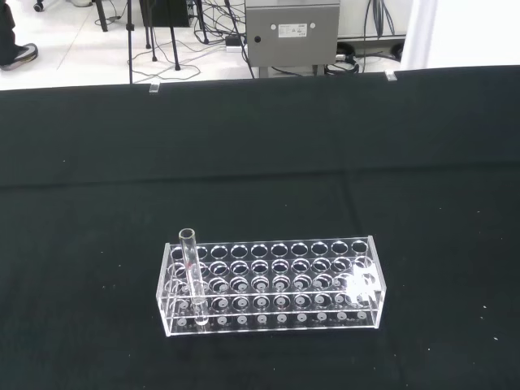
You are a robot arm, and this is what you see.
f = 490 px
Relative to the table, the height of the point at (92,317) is 0.0 inches.
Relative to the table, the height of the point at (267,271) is 2.2 inches.
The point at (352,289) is 1.8 inches above the table.
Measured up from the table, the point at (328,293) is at 1.7 inches.
